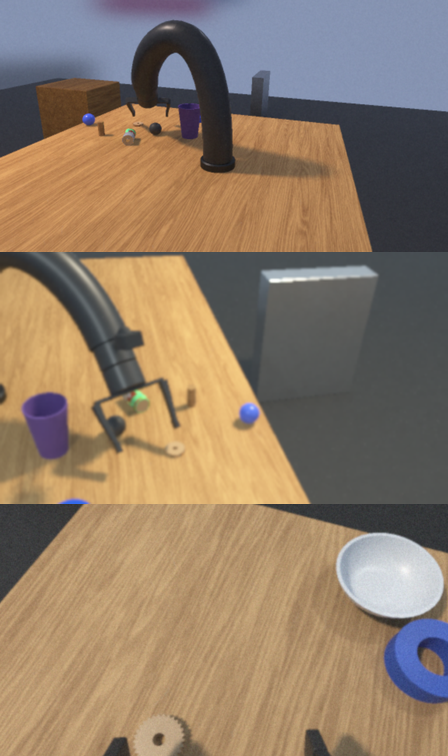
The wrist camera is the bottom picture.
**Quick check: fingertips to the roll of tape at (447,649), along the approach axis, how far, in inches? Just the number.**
2.6

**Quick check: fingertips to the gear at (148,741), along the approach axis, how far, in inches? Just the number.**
1.2

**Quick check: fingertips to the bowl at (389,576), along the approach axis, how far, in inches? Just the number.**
5.0

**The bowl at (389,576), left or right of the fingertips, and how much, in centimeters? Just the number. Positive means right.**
15.7

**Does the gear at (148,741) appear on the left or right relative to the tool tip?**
left

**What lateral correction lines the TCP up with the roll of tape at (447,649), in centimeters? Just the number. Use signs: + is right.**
18.0

